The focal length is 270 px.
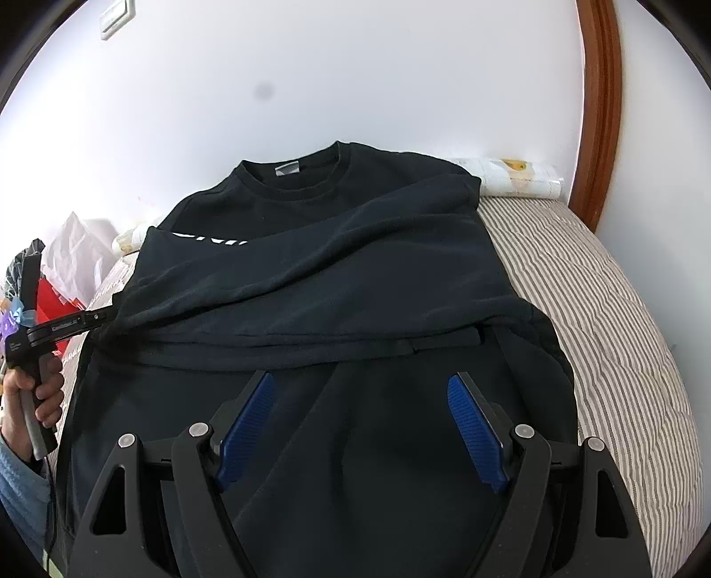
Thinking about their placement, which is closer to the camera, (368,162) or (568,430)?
(568,430)

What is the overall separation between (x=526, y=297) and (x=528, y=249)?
8.3 cm

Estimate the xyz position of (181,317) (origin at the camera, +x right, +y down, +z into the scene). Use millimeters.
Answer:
(-198, 17, 256)

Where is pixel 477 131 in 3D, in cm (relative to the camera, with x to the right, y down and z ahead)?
(18.3, -27.1, 34.9)

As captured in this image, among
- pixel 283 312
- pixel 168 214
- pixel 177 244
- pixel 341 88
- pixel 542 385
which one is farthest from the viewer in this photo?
pixel 168 214

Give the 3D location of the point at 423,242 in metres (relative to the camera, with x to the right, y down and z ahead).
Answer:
(0.062, -0.060, 0.268)

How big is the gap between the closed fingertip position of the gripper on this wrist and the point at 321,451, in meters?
0.067

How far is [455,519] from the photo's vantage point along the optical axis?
0.115 meters

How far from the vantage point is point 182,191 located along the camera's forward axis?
1.318ft

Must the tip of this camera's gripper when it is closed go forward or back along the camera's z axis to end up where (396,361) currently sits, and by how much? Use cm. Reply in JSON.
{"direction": "forward", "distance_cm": 6.9}

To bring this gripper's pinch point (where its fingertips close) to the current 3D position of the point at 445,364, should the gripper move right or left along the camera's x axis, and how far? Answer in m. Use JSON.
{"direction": "right", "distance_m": 0.059}

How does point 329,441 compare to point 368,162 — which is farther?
point 368,162

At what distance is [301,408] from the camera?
18.0 centimetres

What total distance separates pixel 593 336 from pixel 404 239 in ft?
0.724

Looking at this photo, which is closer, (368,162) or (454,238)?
(454,238)

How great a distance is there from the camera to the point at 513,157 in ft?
1.211

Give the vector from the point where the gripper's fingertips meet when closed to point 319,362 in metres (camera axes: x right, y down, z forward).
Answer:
(-0.033, 0.009, 0.075)

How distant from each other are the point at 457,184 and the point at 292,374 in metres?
0.301

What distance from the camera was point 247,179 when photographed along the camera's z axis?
0.364 meters

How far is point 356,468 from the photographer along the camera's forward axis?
146mm

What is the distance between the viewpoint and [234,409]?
0.256 feet

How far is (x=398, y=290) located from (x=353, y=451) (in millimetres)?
129

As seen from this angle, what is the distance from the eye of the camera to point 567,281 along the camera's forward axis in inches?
9.64

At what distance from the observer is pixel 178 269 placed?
307 millimetres

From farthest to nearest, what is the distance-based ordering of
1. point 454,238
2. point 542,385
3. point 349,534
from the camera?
1. point 454,238
2. point 542,385
3. point 349,534

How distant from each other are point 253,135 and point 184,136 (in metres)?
0.132

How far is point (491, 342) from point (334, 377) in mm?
122
